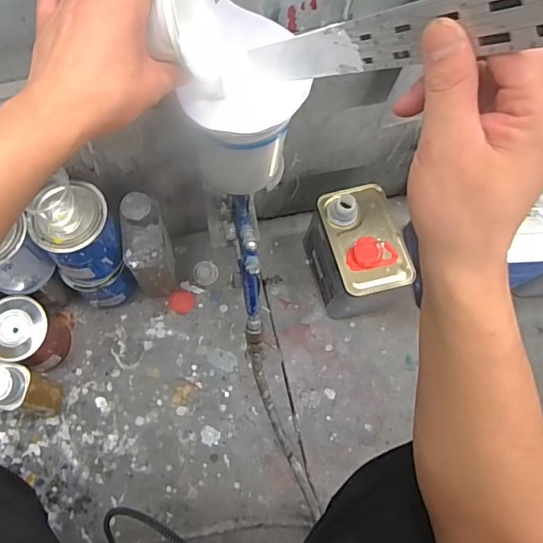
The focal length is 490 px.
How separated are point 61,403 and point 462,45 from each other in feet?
2.638

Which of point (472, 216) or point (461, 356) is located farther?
point (461, 356)

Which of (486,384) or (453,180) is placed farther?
(486,384)

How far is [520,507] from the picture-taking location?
1.076ft

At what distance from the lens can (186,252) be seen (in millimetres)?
908

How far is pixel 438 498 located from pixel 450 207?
21.8 cm

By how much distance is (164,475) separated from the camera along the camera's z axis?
796 millimetres

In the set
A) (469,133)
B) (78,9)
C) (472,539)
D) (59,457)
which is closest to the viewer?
(469,133)

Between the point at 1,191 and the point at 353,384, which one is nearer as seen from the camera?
the point at 1,191

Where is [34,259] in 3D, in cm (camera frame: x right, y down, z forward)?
(-34.8, -1.8, 66.6)

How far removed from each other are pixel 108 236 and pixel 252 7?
0.370 metres

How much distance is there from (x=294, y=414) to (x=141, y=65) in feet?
2.197

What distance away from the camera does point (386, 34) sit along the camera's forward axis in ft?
0.935

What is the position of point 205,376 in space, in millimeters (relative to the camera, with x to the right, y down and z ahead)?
(-123, 179, 847)

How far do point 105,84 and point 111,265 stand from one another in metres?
0.463

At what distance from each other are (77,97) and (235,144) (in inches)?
6.33

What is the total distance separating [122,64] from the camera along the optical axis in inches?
11.56

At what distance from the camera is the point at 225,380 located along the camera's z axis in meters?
0.852

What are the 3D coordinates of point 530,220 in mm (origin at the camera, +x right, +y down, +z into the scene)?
(333, -70, 709)

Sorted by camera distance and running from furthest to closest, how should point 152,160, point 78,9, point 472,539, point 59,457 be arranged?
point 59,457
point 152,160
point 472,539
point 78,9

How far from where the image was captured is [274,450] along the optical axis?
0.828 m

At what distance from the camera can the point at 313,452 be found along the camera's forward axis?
2.746ft

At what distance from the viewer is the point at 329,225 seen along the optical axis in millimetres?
784
